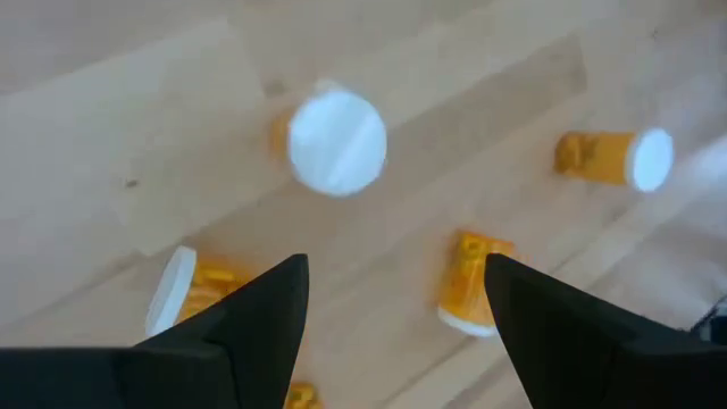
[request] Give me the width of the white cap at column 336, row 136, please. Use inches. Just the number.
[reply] 1.7
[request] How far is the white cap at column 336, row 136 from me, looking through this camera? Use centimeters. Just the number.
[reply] 15.7
